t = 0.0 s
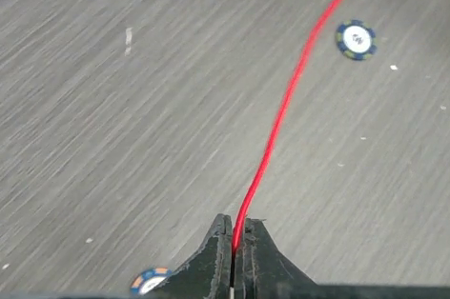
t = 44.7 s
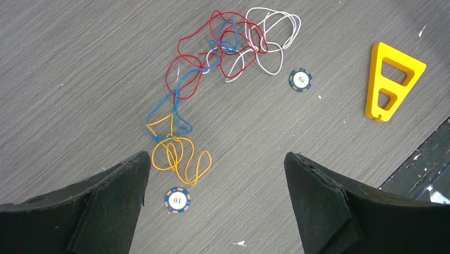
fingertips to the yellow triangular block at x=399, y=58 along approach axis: 263 mm.
